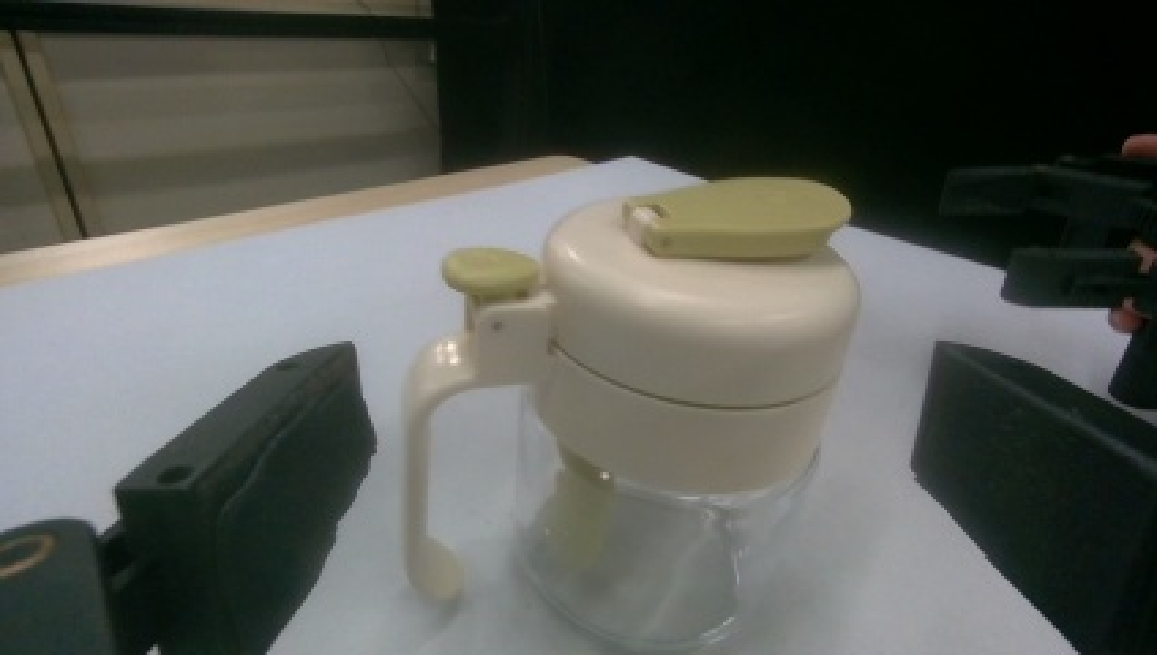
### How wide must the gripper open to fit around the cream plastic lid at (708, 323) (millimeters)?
68

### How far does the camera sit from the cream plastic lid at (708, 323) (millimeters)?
117

